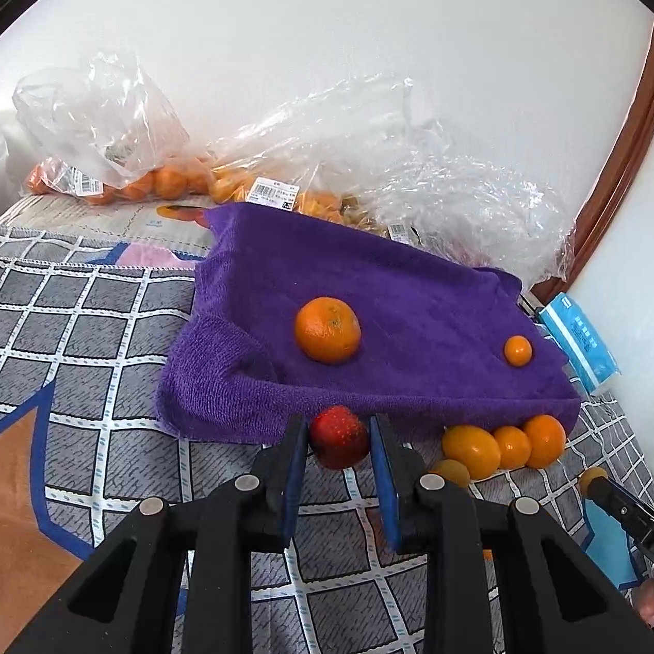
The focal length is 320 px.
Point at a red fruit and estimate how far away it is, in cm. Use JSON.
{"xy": [338, 436], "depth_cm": 11.1}
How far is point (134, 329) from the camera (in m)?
0.16
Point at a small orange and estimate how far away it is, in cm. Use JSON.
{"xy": [327, 329], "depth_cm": 18.5}
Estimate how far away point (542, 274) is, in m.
0.51
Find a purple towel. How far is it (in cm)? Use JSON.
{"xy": [436, 322], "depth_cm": 29.7}
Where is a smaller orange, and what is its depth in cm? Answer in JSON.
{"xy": [516, 349], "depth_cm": 29.4}
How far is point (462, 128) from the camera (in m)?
0.39
